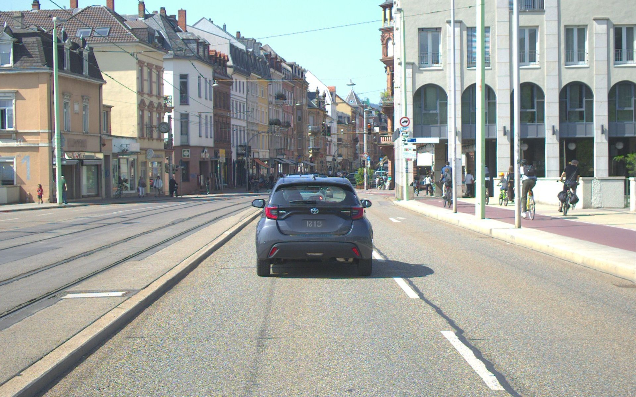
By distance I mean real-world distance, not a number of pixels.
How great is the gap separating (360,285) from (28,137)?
188ft

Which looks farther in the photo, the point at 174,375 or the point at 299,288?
the point at 299,288

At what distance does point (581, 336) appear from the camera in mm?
10771

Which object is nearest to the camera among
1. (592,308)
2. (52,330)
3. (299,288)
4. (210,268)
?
(52,330)

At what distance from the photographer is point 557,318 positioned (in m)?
12.1

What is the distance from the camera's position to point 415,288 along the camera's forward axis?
49.6ft

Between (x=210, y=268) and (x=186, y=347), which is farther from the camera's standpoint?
(x=210, y=268)

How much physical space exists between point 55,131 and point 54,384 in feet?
208

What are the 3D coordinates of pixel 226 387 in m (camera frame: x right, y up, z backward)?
(-0.64, -1.38, -8.14)

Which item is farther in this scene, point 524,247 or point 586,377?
point 524,247

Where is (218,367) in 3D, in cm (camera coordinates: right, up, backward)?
(-76, -135, -892)

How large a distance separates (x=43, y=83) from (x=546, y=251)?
170ft

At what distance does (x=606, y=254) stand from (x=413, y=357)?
10.5 m

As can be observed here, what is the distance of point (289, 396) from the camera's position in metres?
7.81

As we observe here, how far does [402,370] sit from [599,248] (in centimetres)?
1264

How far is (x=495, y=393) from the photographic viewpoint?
8.02 meters

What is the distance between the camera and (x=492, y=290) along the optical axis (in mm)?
15043

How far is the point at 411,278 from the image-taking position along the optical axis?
54.5 feet

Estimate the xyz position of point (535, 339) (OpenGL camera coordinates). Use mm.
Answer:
(2037, -1338, -10532)

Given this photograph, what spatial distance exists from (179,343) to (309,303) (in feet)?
11.1

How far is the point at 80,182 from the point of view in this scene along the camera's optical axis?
244 ft

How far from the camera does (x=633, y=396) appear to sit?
7.93 m

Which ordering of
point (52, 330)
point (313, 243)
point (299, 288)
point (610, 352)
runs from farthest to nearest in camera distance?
point (313, 243), point (299, 288), point (52, 330), point (610, 352)
